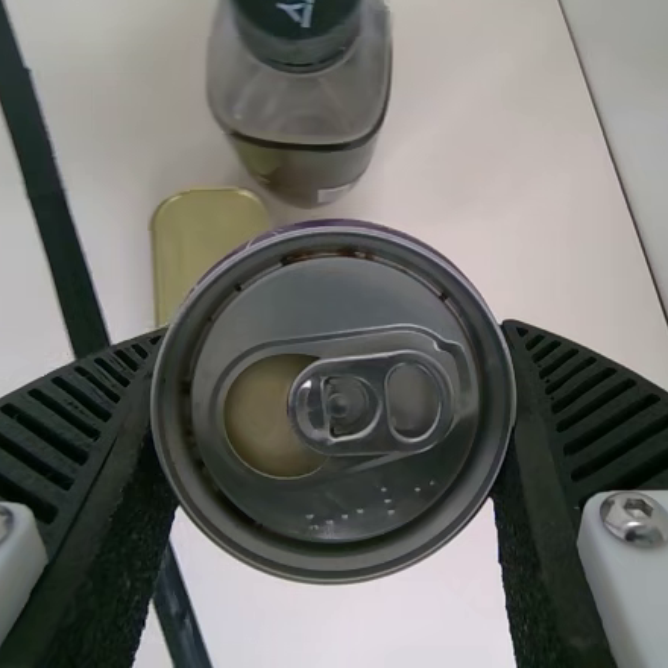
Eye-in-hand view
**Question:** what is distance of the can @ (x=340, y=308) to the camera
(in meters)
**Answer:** 0.092 m

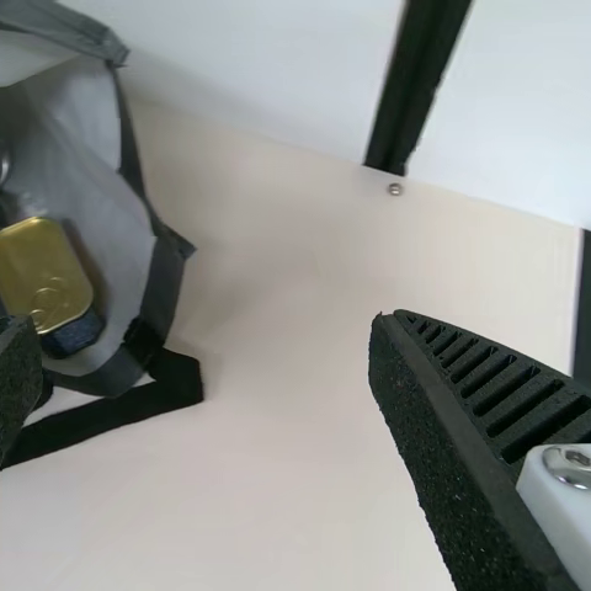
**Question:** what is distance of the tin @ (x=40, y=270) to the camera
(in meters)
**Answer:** 0.343 m

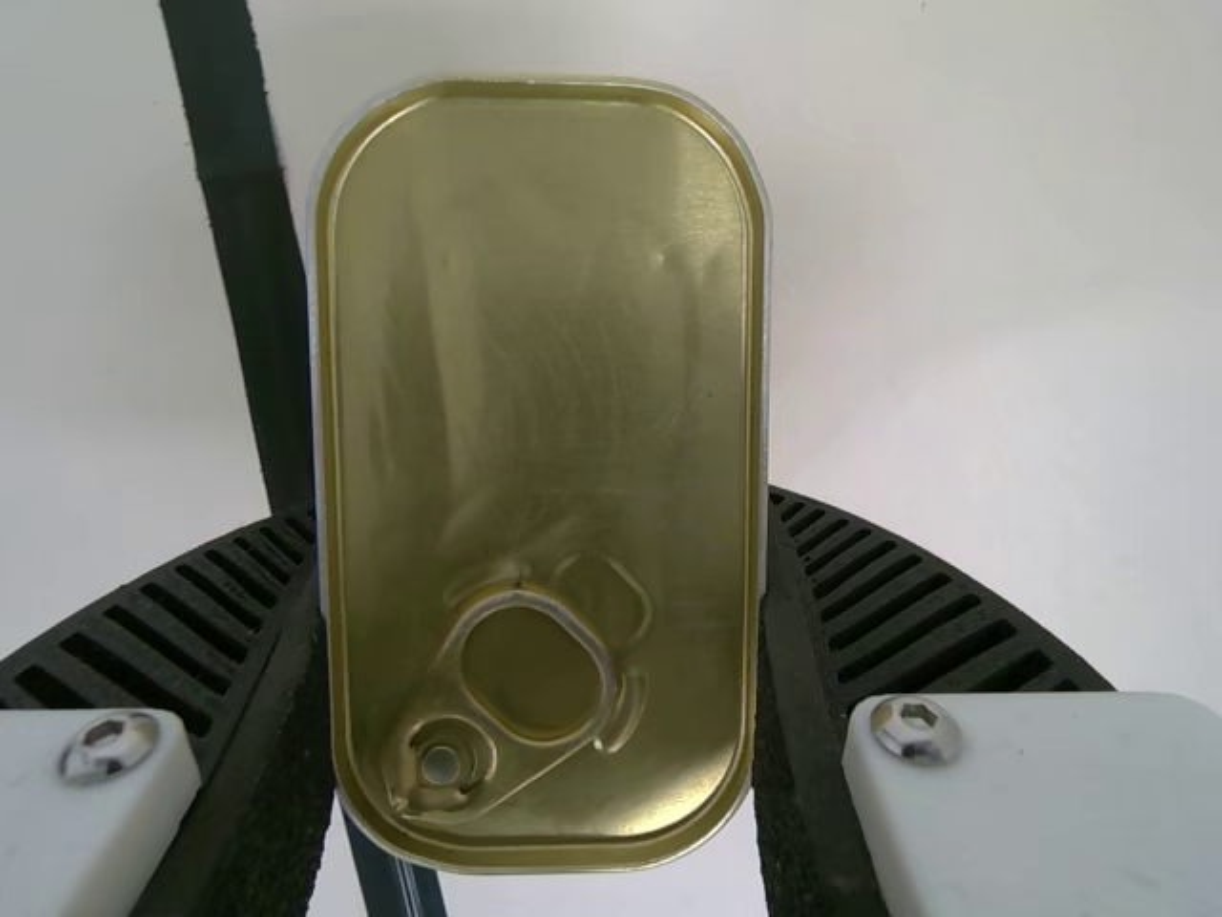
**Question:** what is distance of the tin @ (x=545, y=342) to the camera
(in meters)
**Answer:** 0.088 m

